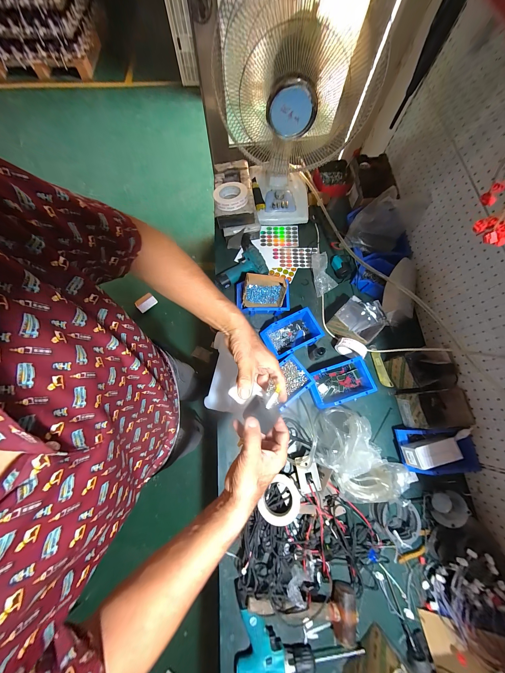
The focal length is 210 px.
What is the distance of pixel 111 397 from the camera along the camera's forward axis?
254 mm

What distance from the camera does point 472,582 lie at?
520 millimetres

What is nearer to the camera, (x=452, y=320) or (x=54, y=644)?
(x=54, y=644)

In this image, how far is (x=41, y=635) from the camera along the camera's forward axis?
0.644ft

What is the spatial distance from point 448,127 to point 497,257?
0.48 meters

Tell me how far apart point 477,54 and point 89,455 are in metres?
1.21

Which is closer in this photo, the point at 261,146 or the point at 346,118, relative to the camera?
the point at 261,146

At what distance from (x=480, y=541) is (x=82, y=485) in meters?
0.91

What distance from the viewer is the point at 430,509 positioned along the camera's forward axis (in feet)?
2.00

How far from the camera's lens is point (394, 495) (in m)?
0.56

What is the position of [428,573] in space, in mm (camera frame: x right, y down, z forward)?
(473, 637, 577)

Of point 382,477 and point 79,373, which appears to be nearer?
point 79,373

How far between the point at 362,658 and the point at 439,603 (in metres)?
0.23

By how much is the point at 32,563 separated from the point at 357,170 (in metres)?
1.29

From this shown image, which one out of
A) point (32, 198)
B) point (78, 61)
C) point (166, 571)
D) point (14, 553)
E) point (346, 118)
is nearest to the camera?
point (14, 553)

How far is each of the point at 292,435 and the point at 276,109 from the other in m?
0.91

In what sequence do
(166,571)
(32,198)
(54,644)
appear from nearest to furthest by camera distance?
(32,198), (54,644), (166,571)

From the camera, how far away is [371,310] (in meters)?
0.69

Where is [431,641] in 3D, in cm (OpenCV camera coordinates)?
(44.6, 76.0, 53.4)

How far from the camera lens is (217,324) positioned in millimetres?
381

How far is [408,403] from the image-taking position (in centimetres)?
66.1

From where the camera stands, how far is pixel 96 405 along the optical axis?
0.22 meters

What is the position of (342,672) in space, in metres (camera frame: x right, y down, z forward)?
(0.221, 0.821, 0.524)
